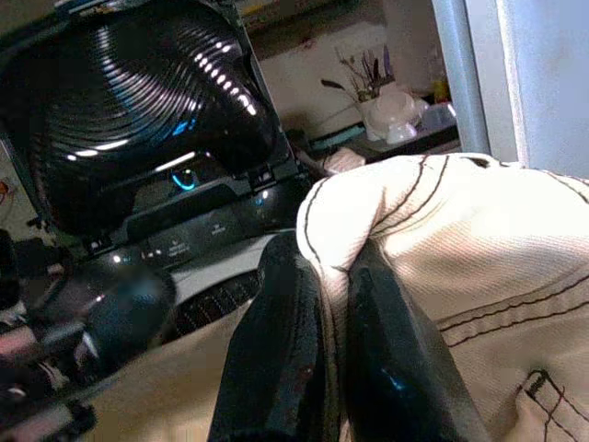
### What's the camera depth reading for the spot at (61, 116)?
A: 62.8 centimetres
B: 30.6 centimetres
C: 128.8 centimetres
A: 62.8 centimetres

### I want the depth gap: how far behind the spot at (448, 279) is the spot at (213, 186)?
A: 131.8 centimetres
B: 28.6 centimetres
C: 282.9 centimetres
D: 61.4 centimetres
D: 61.4 centimetres

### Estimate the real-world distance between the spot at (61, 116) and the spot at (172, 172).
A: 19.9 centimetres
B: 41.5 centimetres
A: 19.9 centimetres

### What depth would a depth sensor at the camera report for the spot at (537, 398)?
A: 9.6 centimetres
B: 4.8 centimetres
A: 9.6 centimetres

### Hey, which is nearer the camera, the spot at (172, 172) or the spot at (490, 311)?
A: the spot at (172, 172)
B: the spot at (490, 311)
B: the spot at (490, 311)

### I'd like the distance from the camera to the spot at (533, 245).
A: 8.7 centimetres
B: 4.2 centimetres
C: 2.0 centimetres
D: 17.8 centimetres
A: 8.7 centimetres

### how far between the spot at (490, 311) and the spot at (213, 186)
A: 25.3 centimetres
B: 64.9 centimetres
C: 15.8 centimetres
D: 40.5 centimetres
B: 64.9 centimetres

